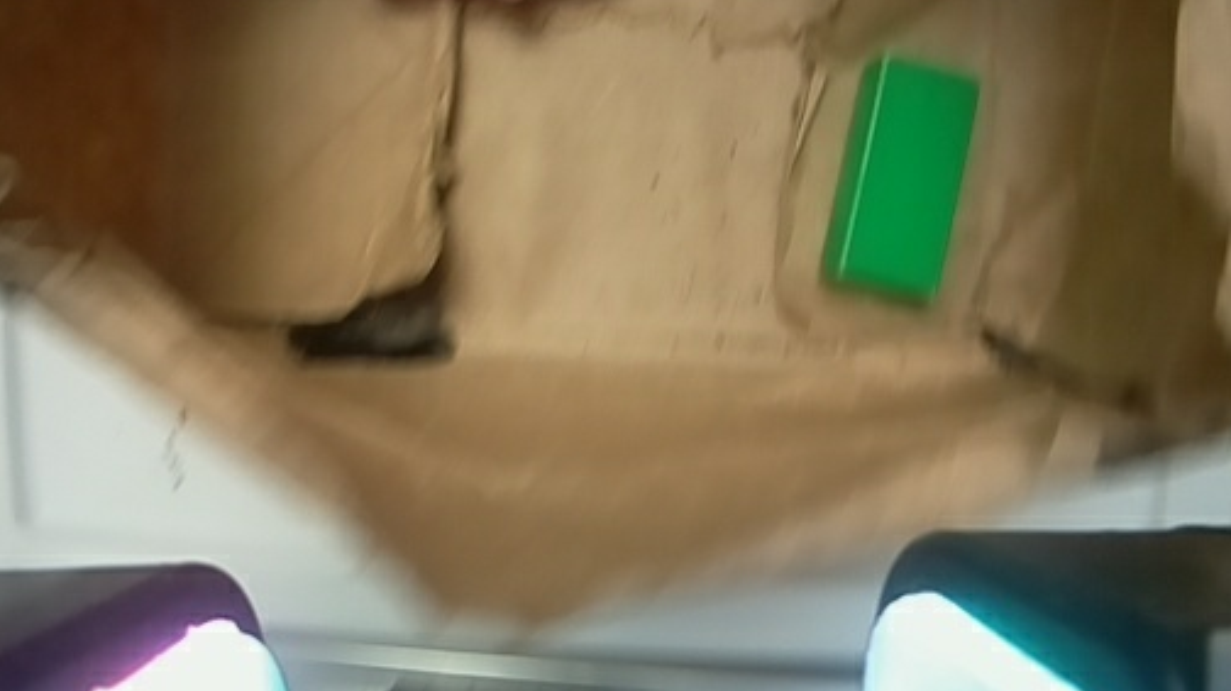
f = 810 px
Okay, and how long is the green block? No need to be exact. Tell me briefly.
I'd put the green block at 3 inches.
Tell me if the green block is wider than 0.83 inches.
Yep
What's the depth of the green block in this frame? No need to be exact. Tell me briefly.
That's 9 inches.
